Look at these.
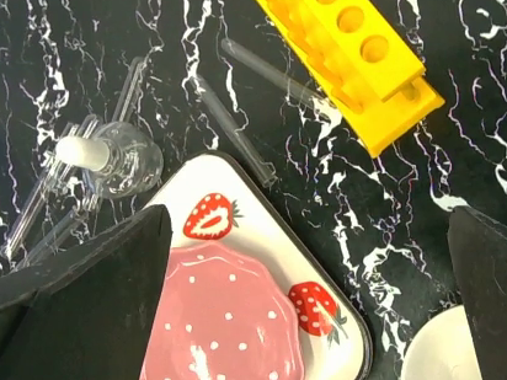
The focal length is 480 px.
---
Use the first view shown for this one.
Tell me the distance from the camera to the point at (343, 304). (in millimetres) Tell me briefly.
Somewhere near 404 mm.
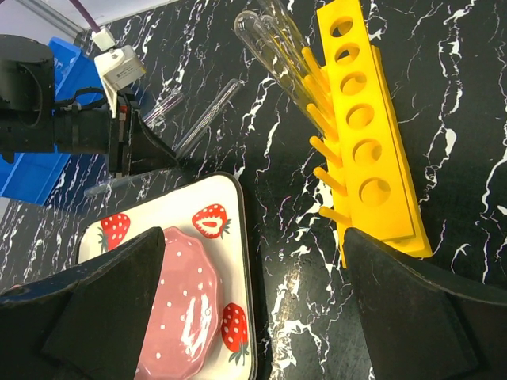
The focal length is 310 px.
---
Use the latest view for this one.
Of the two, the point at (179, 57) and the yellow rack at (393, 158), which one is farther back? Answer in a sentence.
That's the point at (179, 57).
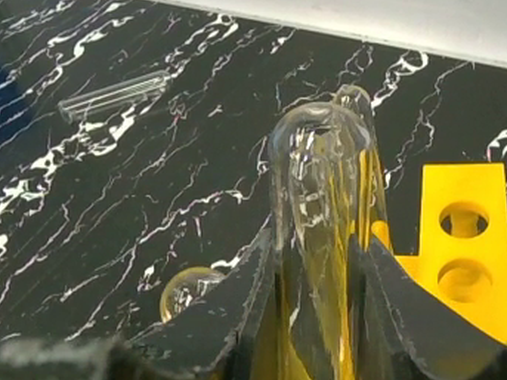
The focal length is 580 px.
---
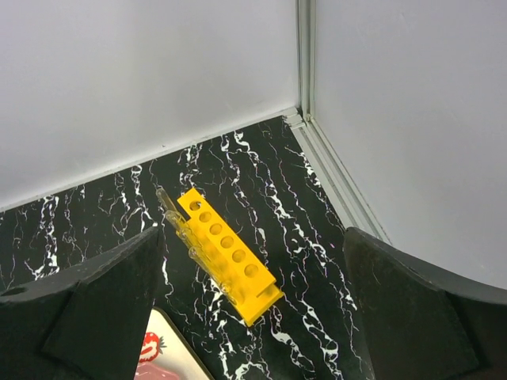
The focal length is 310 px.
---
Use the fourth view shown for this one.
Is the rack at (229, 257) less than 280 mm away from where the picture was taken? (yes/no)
No.
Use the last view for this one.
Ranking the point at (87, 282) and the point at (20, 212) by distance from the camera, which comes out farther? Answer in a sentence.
That would be the point at (20, 212).
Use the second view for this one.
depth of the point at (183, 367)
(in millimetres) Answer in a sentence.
Its depth is about 356 mm.
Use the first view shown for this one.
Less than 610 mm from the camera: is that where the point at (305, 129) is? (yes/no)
Yes.
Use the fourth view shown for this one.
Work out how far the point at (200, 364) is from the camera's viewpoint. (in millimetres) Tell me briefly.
Roughly 483 mm.
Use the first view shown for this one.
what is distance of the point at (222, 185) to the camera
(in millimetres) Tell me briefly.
Around 485 mm.
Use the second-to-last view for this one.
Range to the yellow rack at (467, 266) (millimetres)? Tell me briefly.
About 235 mm.
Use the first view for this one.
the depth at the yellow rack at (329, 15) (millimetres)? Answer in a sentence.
It's 357 mm away.
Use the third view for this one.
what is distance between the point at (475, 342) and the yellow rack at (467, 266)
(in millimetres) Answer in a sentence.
My estimate is 171 mm.
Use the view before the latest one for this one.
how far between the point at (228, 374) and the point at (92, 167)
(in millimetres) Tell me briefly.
Straight line: 440 mm.
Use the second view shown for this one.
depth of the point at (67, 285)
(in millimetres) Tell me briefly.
Close to 80 mm.
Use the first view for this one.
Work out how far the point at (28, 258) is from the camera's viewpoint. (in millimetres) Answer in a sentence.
The depth is 606 mm.
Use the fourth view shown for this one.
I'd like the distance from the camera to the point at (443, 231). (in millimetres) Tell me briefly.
Somewhere near 426 mm.
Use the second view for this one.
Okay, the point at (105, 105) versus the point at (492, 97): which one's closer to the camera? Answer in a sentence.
It looks like the point at (492, 97) is nearer.
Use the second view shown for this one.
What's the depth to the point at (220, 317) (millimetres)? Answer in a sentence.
I'd estimate 339 mm.
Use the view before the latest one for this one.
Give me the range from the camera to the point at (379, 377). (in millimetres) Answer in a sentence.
That's 83 mm.
